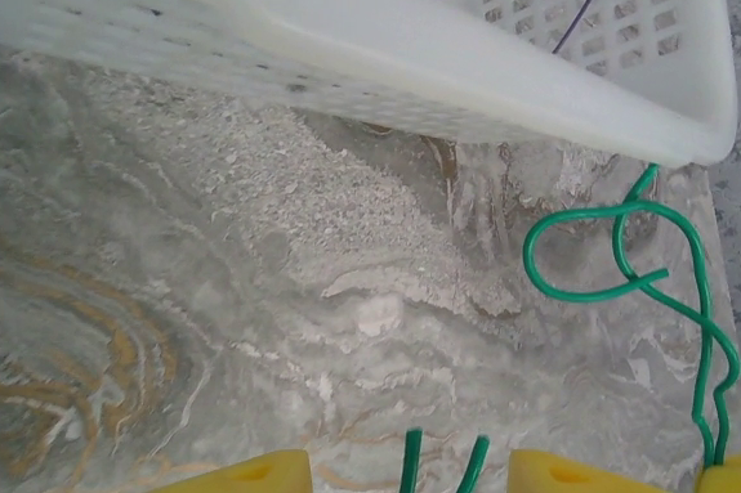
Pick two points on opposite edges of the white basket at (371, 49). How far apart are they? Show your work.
Real size ≈ 20.6 cm
Opposite edges: (130, 72), (732, 72)
Size in pixels = 732 - 130 = 602 px
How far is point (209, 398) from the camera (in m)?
0.15
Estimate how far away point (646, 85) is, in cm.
19.7
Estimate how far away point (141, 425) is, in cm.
13.8
